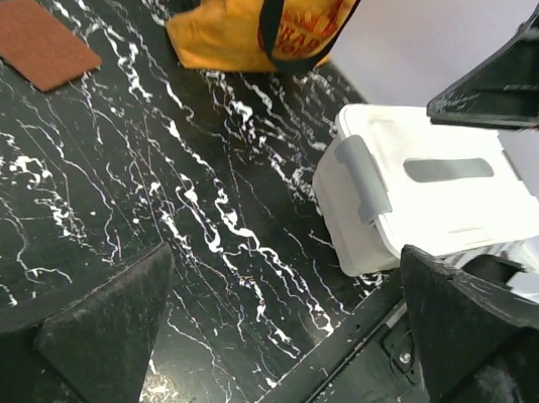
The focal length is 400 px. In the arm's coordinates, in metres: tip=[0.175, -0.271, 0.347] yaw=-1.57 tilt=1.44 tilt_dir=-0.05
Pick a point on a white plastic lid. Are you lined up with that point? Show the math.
White plastic lid: pixel (467, 211)
Where the gripper would land if lowered straight down: (161, 378)
Offset right in the picture ≈ 0.315 m
Offset up in the picture ≈ 0.194 m
Picture right, in the arm's axes = (cos(yaw), sin(yaw)) = (cos(-1.57), sin(-1.57)) = (0.001, -1.000)
Picture up, in the arm's axes = (-sin(yaw), cos(yaw)) = (1.000, 0.001)
Move = offset right * picture right + offset up * picture up = 0.315 * (0.001, -1.000) + 0.194 * (1.000, 0.001) = (0.194, -0.315) m
Target = tip + move = (0.175, -0.271) + (0.194, -0.315) = (0.369, -0.586) m
Distance to move = sqrt(0.194^2 + (-0.315)^2) = 0.370 m
Lined up (within 0.02 m)? 0.370 >= 0.02, so no
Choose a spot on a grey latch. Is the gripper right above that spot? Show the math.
Grey latch: pixel (353, 153)
Where the gripper would land if lowered straight down: (161, 378)
Offset right in the picture ≈ 0.159 m
Offset up in the picture ≈ 0.240 m
Picture right, in the arm's axes = (cos(yaw), sin(yaw)) = (cos(-1.57), sin(-1.57)) = (0.001, -1.000)
Picture up, in the arm's axes = (-sin(yaw), cos(yaw)) = (1.000, 0.001)
Move = offset right * picture right + offset up * picture up = 0.159 * (0.001, -1.000) + 0.240 * (1.000, 0.001) = (0.240, -0.159) m
Target = tip + move = (0.175, -0.271) + (0.240, -0.159) = (0.415, -0.430) m
Distance to move = sqrt(0.240^2 + (-0.159)^2) = 0.288 m
Lined up (within 0.02 m)? 0.288 >= 0.02, so no
